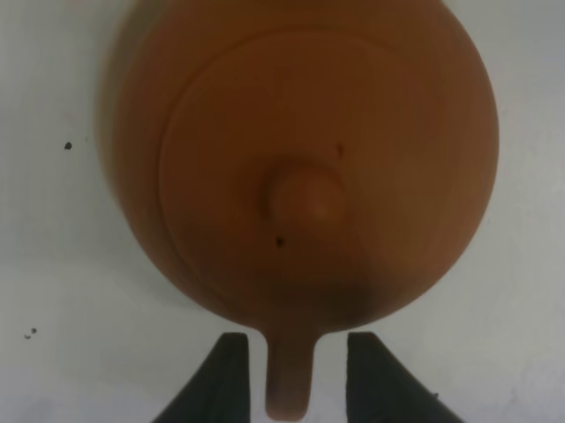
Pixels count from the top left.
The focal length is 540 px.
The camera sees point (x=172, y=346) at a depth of 7.7 inches.
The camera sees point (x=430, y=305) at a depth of 7.7 inches.
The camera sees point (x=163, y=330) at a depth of 7.6 inches.
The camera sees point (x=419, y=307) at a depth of 7.7 inches.
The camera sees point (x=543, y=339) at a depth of 7.9 inches.
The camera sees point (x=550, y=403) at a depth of 8.2 inches.
